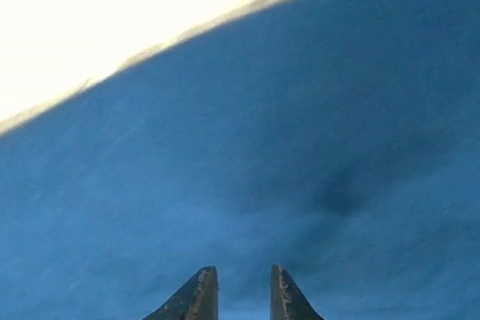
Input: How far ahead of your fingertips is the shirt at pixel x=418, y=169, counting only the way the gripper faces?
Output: Something like 1.4 in.
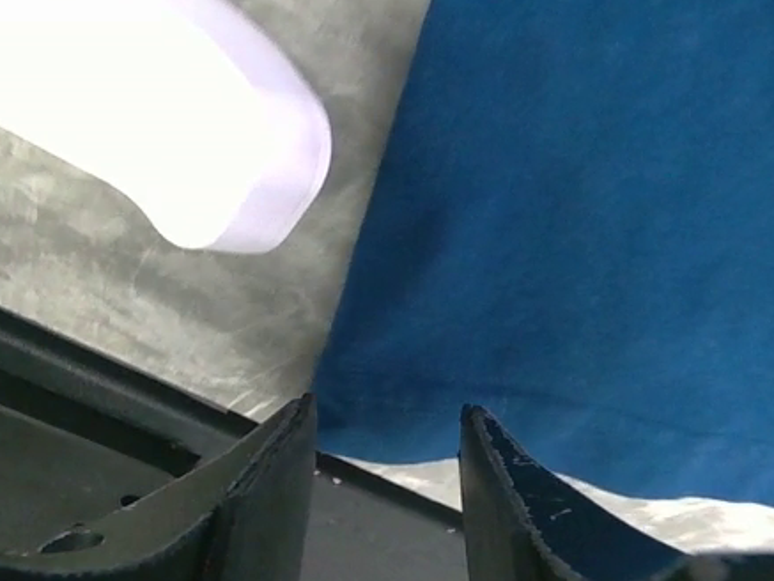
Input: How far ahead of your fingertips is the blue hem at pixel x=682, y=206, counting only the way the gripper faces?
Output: Something like 1.1 in.
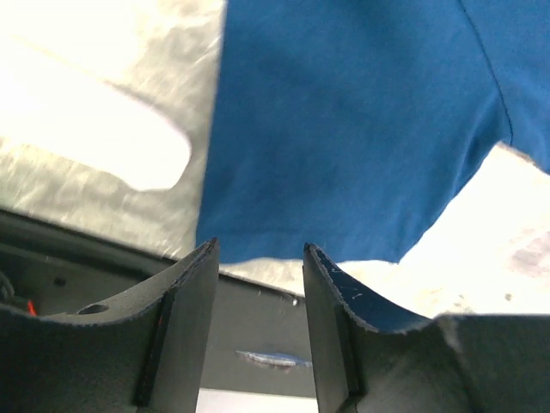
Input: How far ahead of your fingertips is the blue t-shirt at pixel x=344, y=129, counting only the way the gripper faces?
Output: Something like 2.9 in.
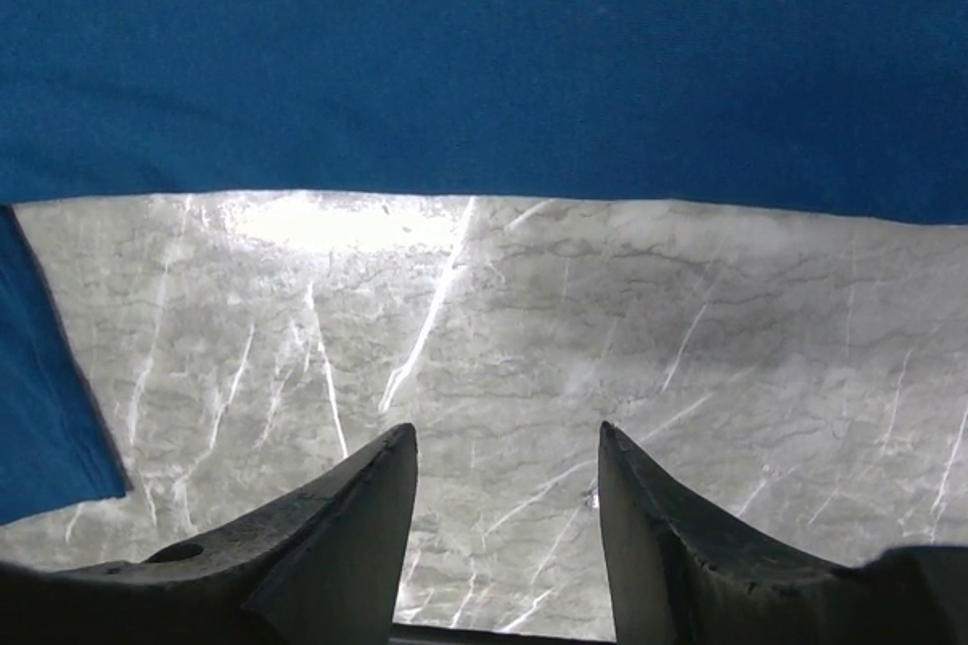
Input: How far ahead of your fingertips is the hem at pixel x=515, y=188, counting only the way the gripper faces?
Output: Something like 2.8 in.
